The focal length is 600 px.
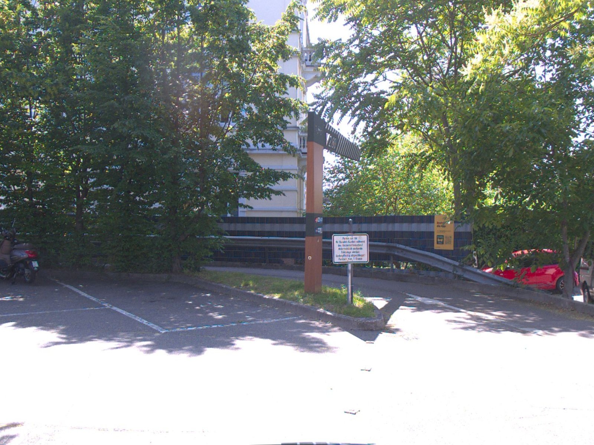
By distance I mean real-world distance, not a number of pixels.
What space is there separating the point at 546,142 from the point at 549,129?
200cm

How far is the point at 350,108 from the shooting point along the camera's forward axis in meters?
16.5

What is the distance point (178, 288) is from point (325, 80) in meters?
6.01

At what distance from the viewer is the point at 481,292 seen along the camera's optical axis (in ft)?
42.9

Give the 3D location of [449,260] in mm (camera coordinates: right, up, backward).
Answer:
(3745, -894, -14716)

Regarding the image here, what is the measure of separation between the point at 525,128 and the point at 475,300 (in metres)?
3.28

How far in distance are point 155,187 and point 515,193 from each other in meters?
7.90

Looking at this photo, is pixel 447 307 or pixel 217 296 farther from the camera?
pixel 217 296

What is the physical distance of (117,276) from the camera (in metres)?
14.4

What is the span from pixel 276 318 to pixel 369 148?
9591 millimetres

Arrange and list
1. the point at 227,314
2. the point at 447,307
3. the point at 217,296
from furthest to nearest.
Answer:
the point at 217,296 > the point at 447,307 > the point at 227,314

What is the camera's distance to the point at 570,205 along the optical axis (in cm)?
1191

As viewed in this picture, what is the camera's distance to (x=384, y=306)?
36.3ft

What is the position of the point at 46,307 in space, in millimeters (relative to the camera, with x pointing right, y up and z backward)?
(-4386, -1415, -10520)

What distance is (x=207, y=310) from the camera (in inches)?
407

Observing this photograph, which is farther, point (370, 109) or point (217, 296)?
point (370, 109)

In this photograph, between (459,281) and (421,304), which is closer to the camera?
(421,304)

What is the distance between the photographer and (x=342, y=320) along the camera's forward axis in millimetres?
9053

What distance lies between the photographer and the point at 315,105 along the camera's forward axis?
18013 mm

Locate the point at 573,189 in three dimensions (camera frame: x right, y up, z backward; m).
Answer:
(6.21, 0.70, -13.45)

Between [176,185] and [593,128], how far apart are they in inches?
375

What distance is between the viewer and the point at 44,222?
1477 centimetres

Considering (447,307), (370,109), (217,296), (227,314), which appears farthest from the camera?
(370,109)
